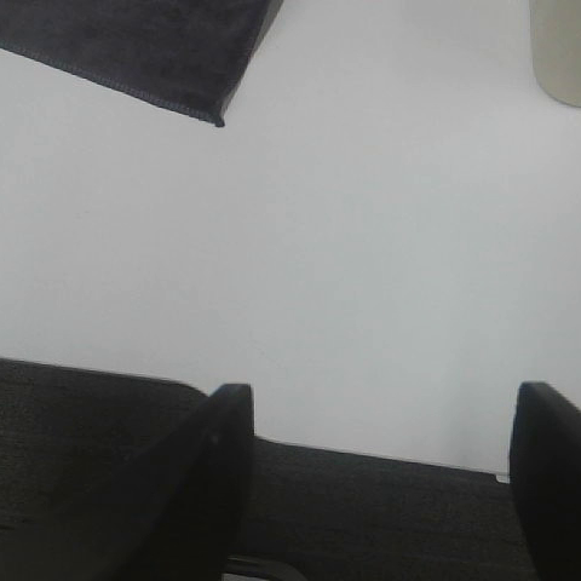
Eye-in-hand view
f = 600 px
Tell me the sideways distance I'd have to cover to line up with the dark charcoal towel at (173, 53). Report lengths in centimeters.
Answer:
left by 12.8 centimeters
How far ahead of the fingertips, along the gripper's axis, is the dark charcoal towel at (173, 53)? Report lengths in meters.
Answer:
roughly 0.320 meters
